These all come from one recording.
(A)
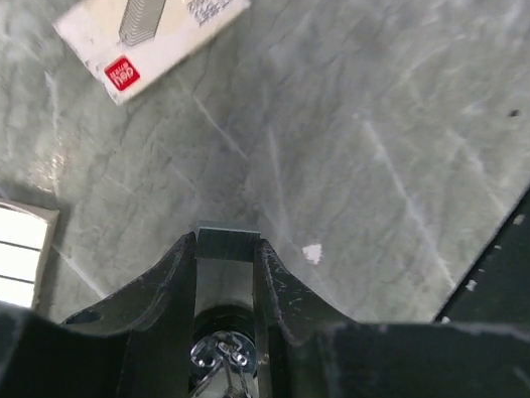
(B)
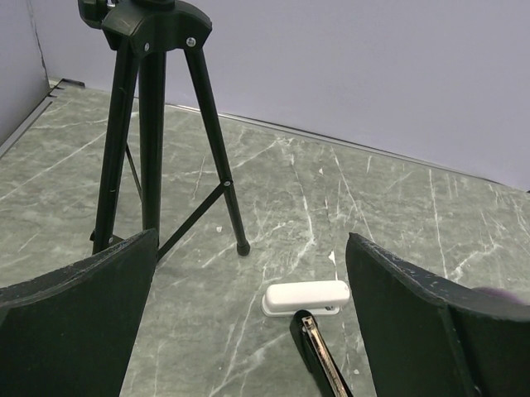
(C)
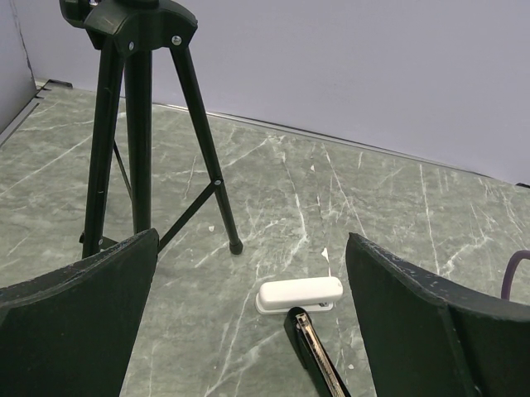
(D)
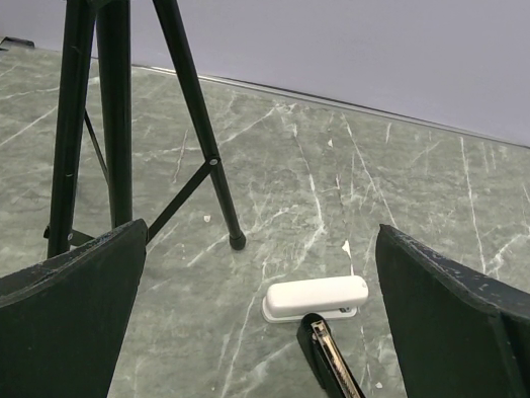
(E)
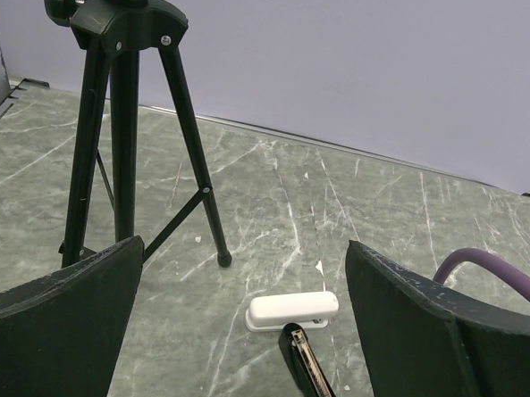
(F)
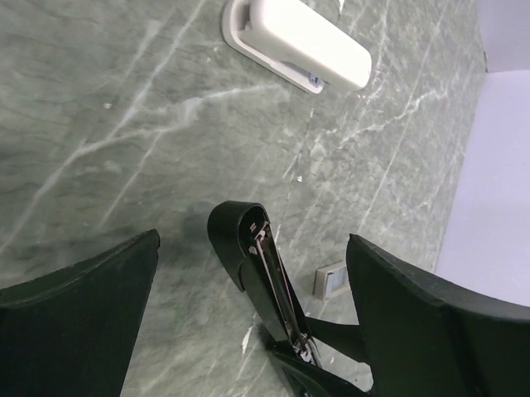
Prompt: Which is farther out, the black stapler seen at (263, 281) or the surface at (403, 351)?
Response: black stapler seen at (263, 281)

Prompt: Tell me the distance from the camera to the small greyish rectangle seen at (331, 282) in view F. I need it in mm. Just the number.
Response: 332

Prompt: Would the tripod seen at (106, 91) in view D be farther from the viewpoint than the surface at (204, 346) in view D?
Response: no

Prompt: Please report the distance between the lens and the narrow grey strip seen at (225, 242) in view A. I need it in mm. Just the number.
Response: 138

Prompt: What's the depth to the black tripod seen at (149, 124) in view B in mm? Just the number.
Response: 253

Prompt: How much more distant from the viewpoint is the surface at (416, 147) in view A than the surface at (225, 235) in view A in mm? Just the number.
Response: 33

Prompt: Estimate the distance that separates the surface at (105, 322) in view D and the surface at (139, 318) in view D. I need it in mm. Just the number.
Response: 288

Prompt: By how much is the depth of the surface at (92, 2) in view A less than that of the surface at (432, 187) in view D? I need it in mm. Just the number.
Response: 499

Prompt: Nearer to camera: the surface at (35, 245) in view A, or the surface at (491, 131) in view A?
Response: surface at (35, 245) in view A

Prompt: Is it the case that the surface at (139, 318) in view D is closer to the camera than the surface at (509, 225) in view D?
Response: yes

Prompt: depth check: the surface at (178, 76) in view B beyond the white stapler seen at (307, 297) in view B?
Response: yes

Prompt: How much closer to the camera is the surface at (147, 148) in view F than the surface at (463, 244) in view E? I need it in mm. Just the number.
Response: 458

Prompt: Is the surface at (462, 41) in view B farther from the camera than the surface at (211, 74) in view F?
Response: yes

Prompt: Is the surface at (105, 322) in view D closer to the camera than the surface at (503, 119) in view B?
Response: yes

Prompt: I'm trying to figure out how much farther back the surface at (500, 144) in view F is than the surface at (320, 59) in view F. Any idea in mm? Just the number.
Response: 530

